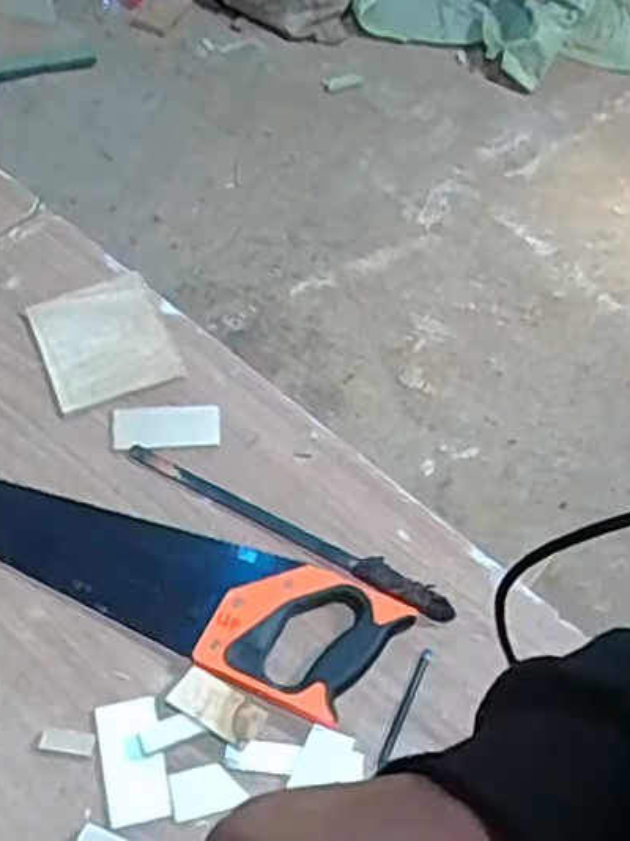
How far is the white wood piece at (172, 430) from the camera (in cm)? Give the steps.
Opposite edges: (111, 430), (220, 425)
True size ≈ 10.0 cm
Size in pixels = sqrt((220 - 111)^2 + (430 - 425)^2) = 109 px
Focal length ≈ 920 px
Distance = focal length * true size / size in pixels = 920 * 10.0 / 109 = 84.4 cm
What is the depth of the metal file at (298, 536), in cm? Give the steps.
Opposite edges: (138, 446), (456, 616)
True size ≈ 31.0 cm
Size in pixels = sqrt((456 - 138)^2 + (616 - 446)^2) = 361 px
Distance = focal length * true size / size in pixels = 920 * 31.0 / 361 = 79.0 cm
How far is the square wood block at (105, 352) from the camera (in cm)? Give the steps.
Opposite edges: (43, 365), (165, 323)
True size ≈ 12.4 cm
Size in pixels = sqrt((165 - 43)^2 + (365 - 323)^2) = 129 px
Distance = focal length * true size / size in pixels = 920 * 12.4 / 129 = 88.4 cm
